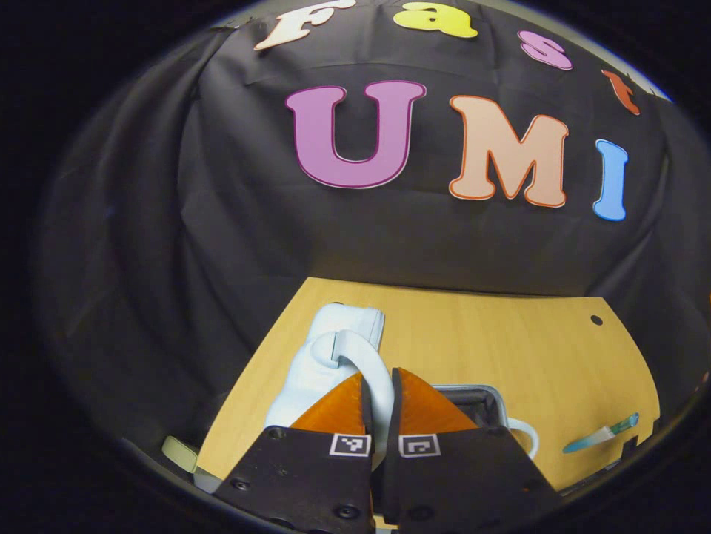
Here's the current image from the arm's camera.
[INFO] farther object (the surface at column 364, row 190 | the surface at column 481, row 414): The surface at column 364, row 190.
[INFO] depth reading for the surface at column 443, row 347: 19 in.
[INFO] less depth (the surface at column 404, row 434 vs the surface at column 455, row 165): The surface at column 404, row 434.
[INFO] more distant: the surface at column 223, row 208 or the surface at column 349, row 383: The surface at column 223, row 208.
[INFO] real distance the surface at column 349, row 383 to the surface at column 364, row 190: 20 in.
